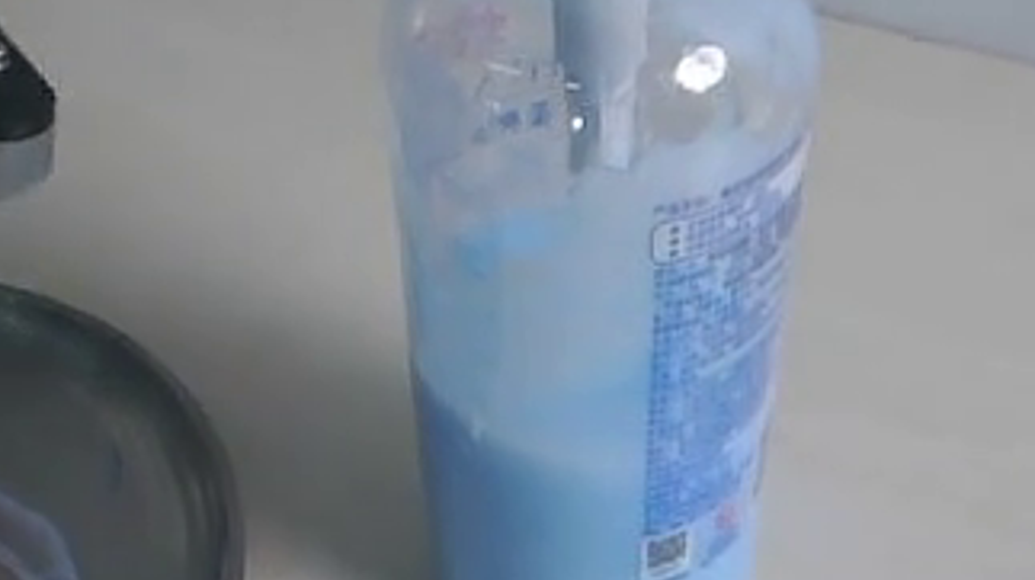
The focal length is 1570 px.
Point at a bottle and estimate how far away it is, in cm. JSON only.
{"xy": [597, 30], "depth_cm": 27.2}
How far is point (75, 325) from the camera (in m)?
0.452
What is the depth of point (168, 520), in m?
0.412
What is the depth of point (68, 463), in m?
0.428
